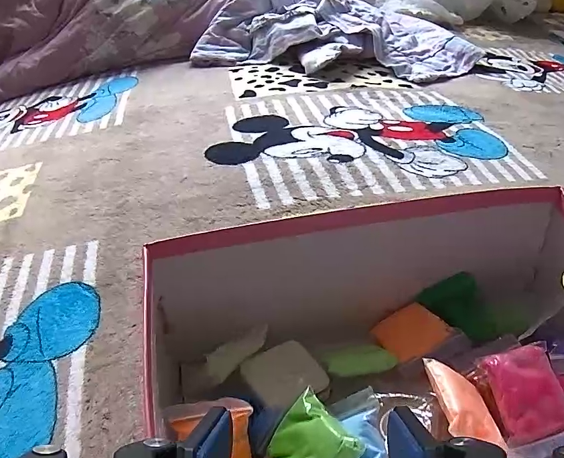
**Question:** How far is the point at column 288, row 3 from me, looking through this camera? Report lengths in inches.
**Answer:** I'd estimate 38.3 in.

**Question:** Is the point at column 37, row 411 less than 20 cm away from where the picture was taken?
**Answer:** no

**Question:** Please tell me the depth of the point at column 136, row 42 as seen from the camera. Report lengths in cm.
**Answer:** It's about 91.7 cm away.

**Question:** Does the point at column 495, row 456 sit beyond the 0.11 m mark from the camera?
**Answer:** no

